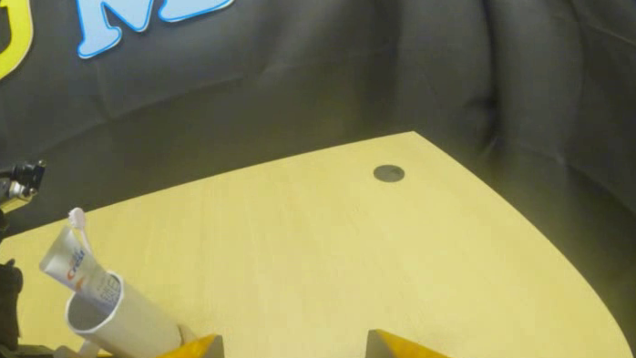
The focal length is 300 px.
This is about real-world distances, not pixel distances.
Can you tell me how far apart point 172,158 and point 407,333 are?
554 mm

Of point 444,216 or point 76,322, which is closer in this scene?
point 76,322

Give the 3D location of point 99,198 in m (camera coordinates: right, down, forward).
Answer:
(-0.508, 0.036, 0.547)

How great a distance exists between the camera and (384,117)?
0.612 m

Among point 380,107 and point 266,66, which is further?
point 380,107

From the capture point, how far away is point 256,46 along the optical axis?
0.491 m

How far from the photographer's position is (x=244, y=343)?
23.0 cm

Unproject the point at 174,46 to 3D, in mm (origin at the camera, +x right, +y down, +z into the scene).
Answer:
(-259, -294, 454)

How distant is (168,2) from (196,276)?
547 millimetres

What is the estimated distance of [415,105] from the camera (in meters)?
0.610

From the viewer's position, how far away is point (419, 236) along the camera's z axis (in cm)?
34.3

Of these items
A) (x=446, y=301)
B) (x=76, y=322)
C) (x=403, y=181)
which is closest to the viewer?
(x=76, y=322)

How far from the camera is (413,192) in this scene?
0.425m

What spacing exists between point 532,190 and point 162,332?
719 millimetres

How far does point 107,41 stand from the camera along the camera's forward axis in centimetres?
40.6

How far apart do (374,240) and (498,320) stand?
0.184 metres

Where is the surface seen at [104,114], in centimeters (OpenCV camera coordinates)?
(-43.1, -16.8, 47.4)

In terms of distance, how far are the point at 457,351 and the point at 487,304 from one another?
0.224ft

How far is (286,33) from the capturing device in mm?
488

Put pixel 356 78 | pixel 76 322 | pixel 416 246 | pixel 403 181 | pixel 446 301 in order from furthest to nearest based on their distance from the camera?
1. pixel 356 78
2. pixel 403 181
3. pixel 416 246
4. pixel 446 301
5. pixel 76 322

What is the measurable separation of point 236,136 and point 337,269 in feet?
1.255

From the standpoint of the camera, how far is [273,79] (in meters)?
0.528

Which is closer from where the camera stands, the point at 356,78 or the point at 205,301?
the point at 205,301
